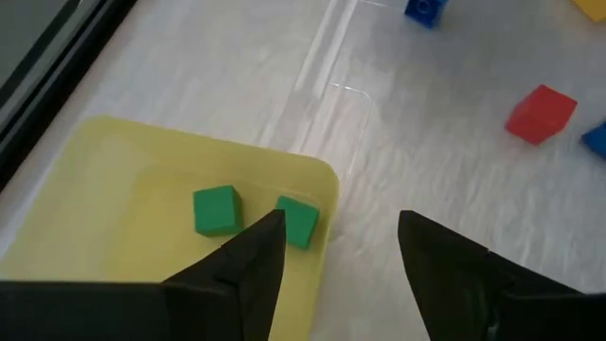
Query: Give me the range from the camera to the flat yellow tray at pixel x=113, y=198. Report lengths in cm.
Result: Looks like 25.8 cm.
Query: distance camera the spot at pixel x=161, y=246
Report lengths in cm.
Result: Depth: 24.6 cm.
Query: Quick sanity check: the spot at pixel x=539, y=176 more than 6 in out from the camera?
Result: Yes.
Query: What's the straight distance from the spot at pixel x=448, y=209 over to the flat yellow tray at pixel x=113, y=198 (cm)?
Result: My estimate is 27.9 cm.
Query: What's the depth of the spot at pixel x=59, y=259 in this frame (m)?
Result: Roughly 0.219 m from the viewpoint.
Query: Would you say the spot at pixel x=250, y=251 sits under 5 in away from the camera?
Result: Yes.
